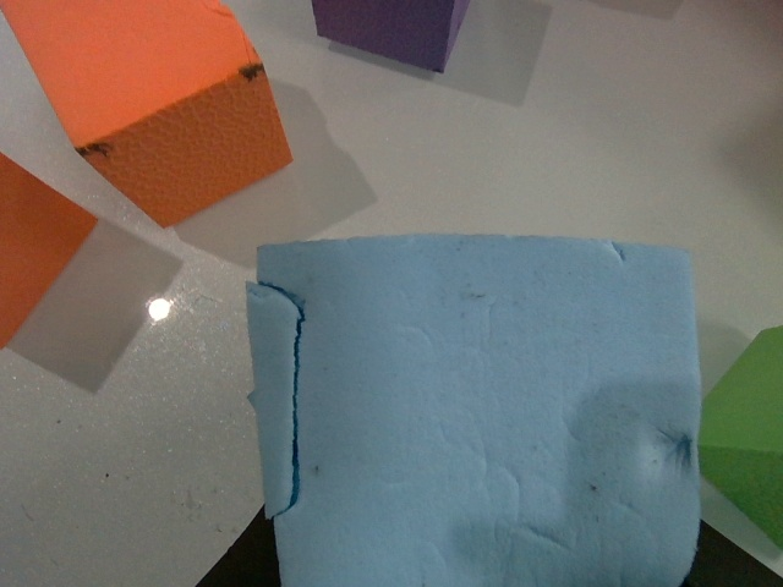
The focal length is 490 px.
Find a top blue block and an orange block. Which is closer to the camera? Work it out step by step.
Top blue block: at (489, 404), depth ~ 6.2 cm
Orange block: at (171, 109), depth ~ 14.1 cm
Compare the depths: 6.2 < 14.1
Closer: top blue block
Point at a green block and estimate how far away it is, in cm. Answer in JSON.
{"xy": [750, 427], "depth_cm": 14.9}
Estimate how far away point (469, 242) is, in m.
0.066
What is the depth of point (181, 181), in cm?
17.3
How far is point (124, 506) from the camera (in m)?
0.173
